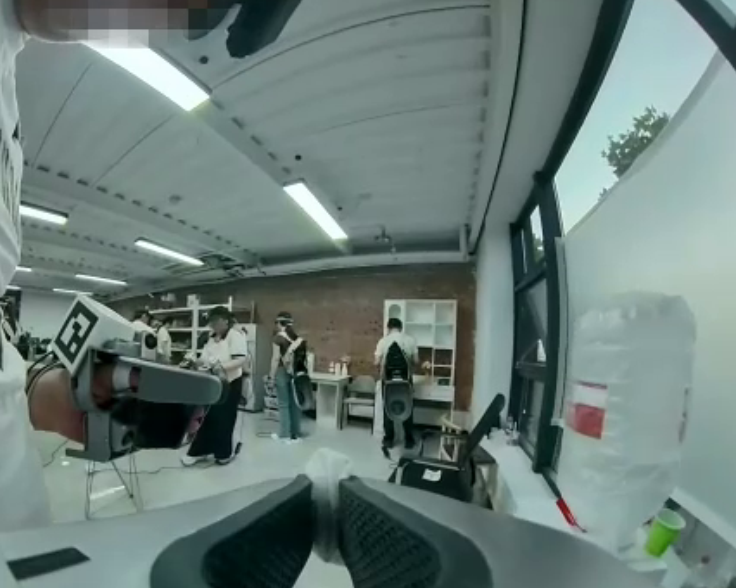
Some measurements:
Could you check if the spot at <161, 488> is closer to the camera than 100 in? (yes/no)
Yes
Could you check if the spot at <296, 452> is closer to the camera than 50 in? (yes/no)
No
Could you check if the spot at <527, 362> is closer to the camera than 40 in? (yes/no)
No
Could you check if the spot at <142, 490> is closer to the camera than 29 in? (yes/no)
No
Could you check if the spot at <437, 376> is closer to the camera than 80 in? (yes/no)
No
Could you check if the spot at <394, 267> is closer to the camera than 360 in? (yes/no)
Yes
